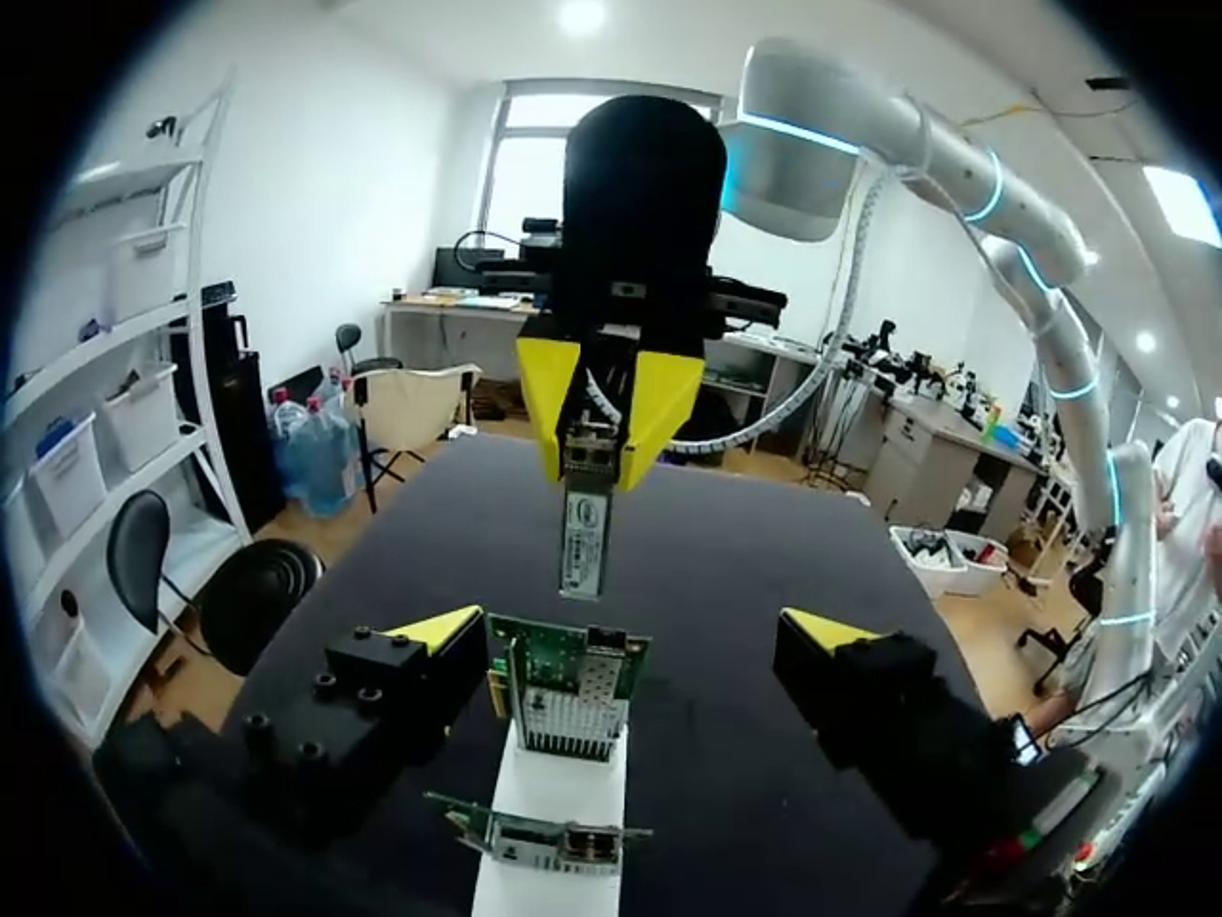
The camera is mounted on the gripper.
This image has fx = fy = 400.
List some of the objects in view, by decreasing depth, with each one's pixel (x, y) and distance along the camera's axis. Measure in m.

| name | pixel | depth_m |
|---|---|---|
| white desk | [755, 371] | 2.674 |
| black monitor | [447, 270] | 2.649 |
| black stool | [348, 335] | 1.755 |
| white storage bin | [936, 579] | 1.433 |
| beige chair | [398, 411] | 1.176 |
| green circuit board | [550, 656] | 0.153 |

